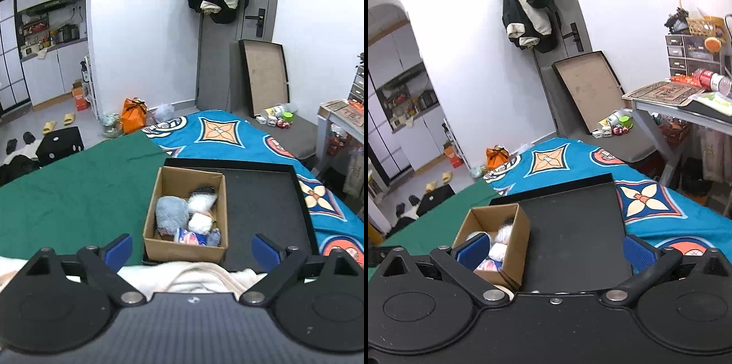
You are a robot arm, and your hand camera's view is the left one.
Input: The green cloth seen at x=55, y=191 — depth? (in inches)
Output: The green cloth seen at x=55, y=191 sits about 22.3 in away.
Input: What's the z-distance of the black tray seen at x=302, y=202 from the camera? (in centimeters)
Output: It's about 50.1 cm away.
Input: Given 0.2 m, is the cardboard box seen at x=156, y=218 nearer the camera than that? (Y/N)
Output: N.
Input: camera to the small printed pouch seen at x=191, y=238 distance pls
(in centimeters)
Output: Estimated at 39.2 cm.
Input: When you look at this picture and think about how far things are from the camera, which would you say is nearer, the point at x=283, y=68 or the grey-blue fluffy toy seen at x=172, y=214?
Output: The grey-blue fluffy toy seen at x=172, y=214 sits closer.
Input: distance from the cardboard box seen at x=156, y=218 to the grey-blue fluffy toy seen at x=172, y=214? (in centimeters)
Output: Best guess: 3.6 cm.
